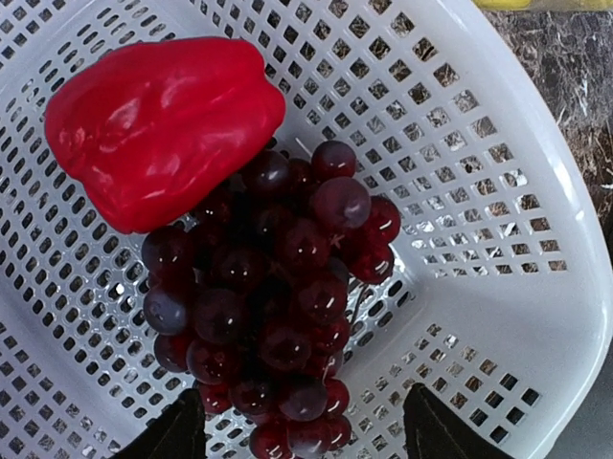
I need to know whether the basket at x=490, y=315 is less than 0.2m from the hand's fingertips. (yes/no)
yes
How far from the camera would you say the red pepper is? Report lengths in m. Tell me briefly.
Around 0.096m.
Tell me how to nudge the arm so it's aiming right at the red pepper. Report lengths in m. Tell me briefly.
About 0.046m left and 0.081m up.
